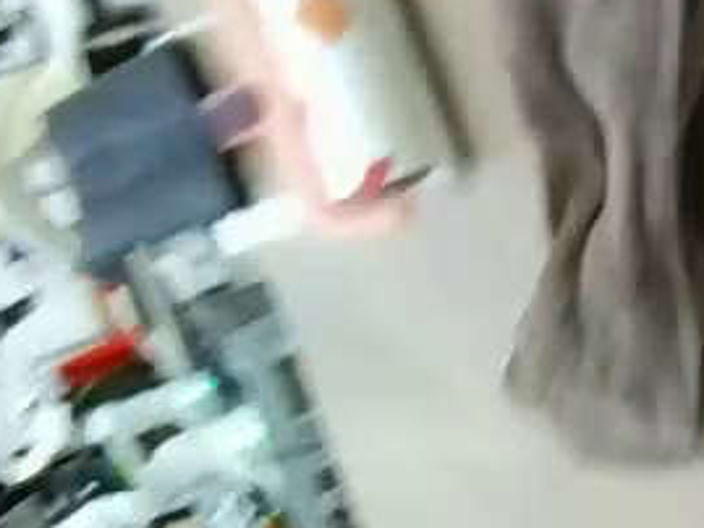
Find the distance between the cloth located at [637, 150] and point [6, 24]. Use meters. Return JSON.
=> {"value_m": 4.826}
